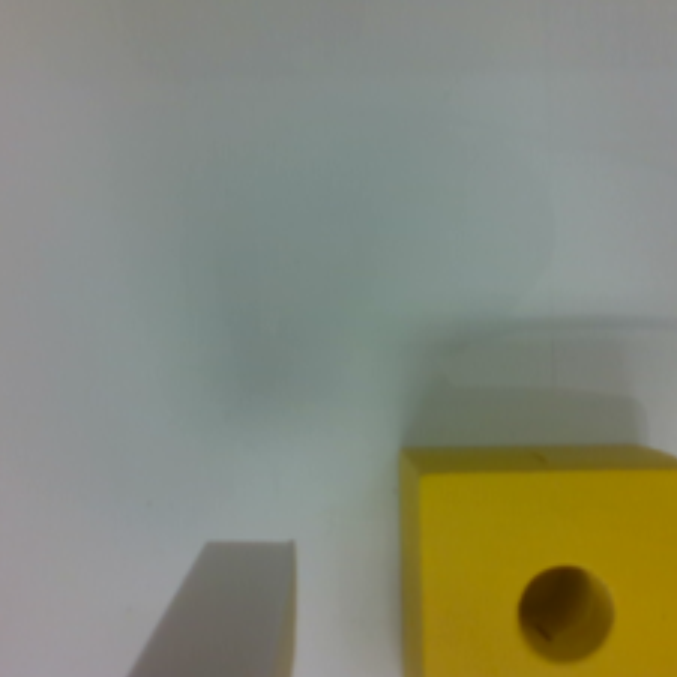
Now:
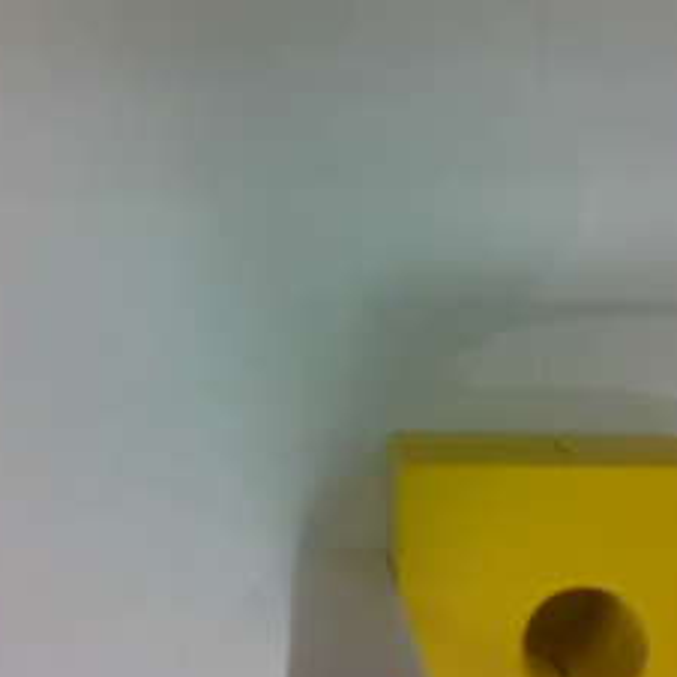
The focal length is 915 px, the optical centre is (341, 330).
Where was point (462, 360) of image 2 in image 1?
[468, 387]
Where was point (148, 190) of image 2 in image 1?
[217, 250]
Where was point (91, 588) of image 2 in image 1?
[169, 569]
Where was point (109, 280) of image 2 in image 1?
[185, 322]
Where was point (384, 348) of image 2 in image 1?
[405, 377]
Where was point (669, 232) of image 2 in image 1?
[634, 283]
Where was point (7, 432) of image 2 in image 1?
[104, 444]
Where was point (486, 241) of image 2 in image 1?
[487, 291]
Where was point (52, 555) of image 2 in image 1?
[139, 542]
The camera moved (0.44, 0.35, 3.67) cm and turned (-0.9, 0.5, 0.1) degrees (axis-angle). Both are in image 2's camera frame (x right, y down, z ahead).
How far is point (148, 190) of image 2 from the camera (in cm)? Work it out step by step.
Match in image 1: (217, 250)
Lens distortion: small
With the camera's turn undone = (217, 250) rotated by (0.9, -0.5, -0.1) degrees = (209, 236)
Parallax in x = 209 − 148 = 61 px
Pixels from centre = 209 − 341 = -132 px
Depth = (focal length × move right − pixels from centre × move ahead) ÷ parallax = (915 × 0.44 − (-132) × 3.67) ÷ 61 = (402.6 − (-484.44)) ÷ 61 = 887.04 ÷ 61 = 14.5 cm
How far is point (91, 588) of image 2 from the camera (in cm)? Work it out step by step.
Match in image 1: (169, 569)
Lens distortion: small
With the camera's turn undone = (169, 569) rotated by (0.9, -0.5, -0.1) degrees = (162, 554)
Parallax in x = 162 − 91 = 71 px
Pixels from centre = 162 − 341 = -179 px
Depth = (focal length × move right − pixels from centre × move ahead) ÷ parallax = (915 × 0.44 − (-179) × 3.67) ÷ 71 = (402.6 − (-656.93)) ÷ 71 = 1059.53 ÷ 71 = 14.9 cm
